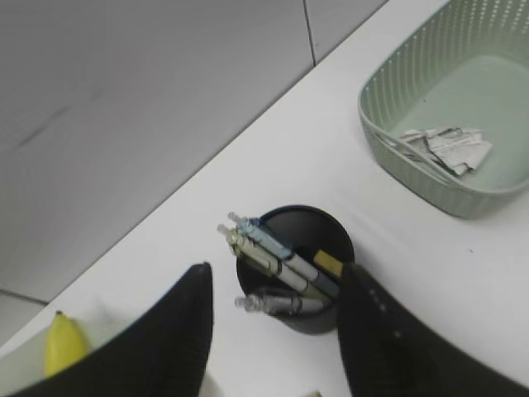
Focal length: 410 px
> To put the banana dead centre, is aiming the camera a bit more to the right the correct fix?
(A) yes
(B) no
B
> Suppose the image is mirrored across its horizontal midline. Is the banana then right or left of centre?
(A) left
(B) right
A
